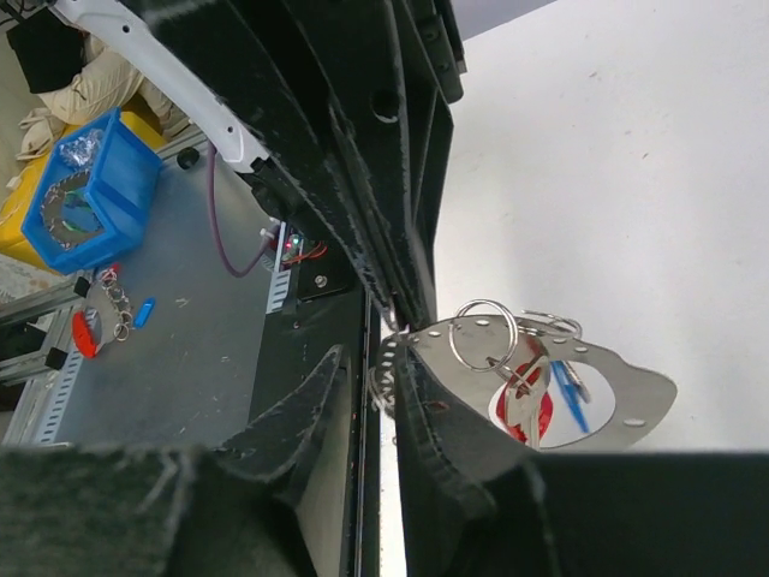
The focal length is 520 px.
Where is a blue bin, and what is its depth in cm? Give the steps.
Pixel: (126, 165)
Endpoints: (33, 246), (150, 150)
Span in pixels = √((150 - 33)² + (246 - 150)²) = 151 px
True span ≈ 24.4 cm
Depth = focal length × true span / span in pixels = 520 × 24.4 / 151 = 84.0 cm
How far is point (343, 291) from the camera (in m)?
0.565
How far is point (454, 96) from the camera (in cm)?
19.1
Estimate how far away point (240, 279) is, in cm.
66.4
